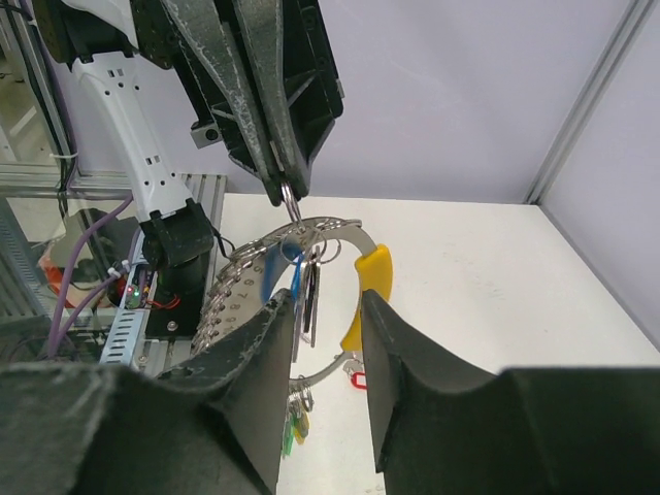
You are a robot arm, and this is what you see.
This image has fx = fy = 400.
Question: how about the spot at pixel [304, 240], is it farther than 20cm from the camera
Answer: No.

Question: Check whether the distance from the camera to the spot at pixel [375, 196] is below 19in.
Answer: No.

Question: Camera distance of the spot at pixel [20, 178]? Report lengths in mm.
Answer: 751mm.

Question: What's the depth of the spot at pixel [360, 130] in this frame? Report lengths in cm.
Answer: 80.6cm.

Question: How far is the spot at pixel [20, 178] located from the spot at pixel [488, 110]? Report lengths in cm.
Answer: 92.1cm.

